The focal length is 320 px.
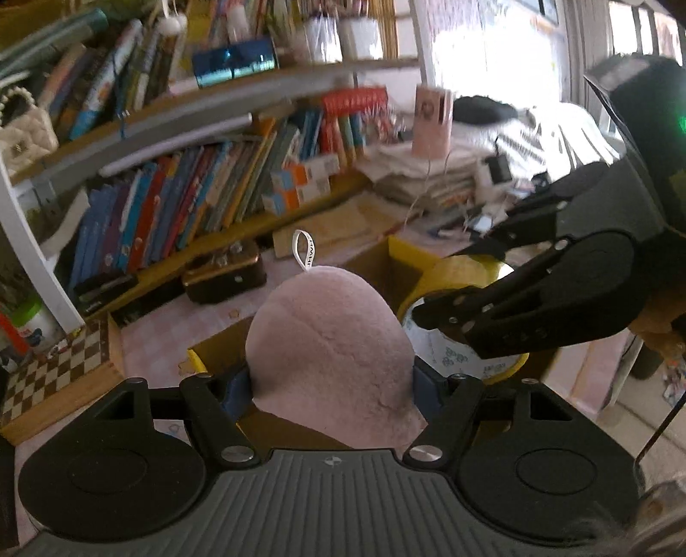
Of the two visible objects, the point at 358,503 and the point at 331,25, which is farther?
the point at 331,25

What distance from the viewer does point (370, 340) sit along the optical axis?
0.121 meters

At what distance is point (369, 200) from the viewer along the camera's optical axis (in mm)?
695

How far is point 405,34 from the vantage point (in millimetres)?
653

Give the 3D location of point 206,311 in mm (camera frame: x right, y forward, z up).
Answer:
(-202, 491, -43)

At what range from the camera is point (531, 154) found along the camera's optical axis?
1.181m

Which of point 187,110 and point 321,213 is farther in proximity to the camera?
point 321,213

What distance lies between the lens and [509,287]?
130 millimetres

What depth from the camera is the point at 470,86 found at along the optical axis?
1220 millimetres

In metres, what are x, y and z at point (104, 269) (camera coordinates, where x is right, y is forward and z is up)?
(-0.438, 0.509, 0.030)

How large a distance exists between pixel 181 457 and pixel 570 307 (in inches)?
4.98

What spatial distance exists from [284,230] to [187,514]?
624 millimetres

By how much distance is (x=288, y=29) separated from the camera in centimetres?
47.2

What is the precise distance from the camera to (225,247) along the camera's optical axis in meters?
0.523

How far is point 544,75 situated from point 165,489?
288.6 centimetres

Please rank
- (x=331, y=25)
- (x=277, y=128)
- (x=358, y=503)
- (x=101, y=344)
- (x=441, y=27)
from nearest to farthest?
(x=358, y=503), (x=101, y=344), (x=331, y=25), (x=277, y=128), (x=441, y=27)

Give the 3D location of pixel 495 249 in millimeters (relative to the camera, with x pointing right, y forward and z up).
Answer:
(106, 188, 23)

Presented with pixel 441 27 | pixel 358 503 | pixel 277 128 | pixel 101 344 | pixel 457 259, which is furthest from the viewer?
pixel 441 27

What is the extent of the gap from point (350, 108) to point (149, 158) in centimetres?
48.6

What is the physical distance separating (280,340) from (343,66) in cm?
63.5

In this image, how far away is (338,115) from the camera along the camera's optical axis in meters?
0.699

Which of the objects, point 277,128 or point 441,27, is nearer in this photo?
point 277,128

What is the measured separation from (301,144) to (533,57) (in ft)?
7.034
